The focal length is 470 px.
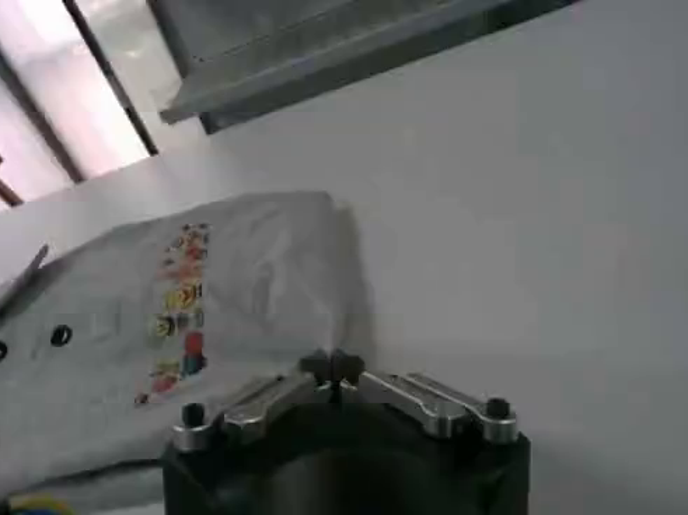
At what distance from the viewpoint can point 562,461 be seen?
0.165 metres

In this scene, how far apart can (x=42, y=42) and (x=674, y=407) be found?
6.502ft

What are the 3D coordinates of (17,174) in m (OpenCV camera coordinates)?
(-1.370, -0.350, 1.864)

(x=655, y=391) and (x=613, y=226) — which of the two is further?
(x=613, y=226)

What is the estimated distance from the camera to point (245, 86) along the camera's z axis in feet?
3.498

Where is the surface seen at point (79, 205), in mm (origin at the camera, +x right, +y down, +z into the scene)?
(-320, -64, 543)

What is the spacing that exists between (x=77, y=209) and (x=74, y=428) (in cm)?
39.0

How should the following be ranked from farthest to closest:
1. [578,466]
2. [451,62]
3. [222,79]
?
[222,79] > [451,62] > [578,466]

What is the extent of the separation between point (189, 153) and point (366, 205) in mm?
316

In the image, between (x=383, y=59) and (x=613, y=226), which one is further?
(x=383, y=59)

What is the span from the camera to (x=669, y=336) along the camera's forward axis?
0.190 m

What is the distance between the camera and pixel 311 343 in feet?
0.730

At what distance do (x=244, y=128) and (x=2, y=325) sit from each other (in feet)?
1.152

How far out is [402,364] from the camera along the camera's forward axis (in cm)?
21.8

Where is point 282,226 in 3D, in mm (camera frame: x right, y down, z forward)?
(-39, -20, 294)

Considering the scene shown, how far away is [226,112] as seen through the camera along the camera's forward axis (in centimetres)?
145.0

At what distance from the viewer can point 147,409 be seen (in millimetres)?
218

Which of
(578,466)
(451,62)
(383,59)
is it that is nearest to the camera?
(578,466)

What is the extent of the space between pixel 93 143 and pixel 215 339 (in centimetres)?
185.1

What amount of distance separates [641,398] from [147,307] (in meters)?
0.251

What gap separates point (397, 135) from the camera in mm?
420

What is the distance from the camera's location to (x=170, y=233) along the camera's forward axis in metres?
0.330

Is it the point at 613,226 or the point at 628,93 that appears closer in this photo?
the point at 613,226
